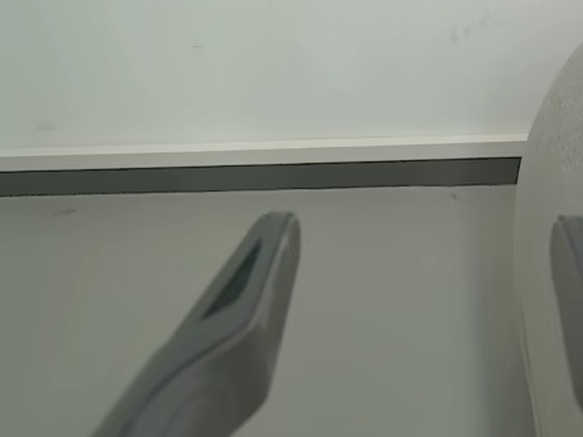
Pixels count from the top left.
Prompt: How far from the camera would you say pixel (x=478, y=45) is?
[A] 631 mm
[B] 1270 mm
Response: A

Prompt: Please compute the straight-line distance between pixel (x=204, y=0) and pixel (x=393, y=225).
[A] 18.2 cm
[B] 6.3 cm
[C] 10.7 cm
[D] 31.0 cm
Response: D

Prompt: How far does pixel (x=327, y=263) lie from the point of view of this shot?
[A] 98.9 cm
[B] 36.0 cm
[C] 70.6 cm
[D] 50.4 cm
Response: C

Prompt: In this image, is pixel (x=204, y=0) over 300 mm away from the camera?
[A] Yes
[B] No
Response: A

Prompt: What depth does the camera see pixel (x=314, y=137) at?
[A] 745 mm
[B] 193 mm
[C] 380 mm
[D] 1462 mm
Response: A

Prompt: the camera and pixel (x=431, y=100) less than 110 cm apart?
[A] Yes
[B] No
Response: A

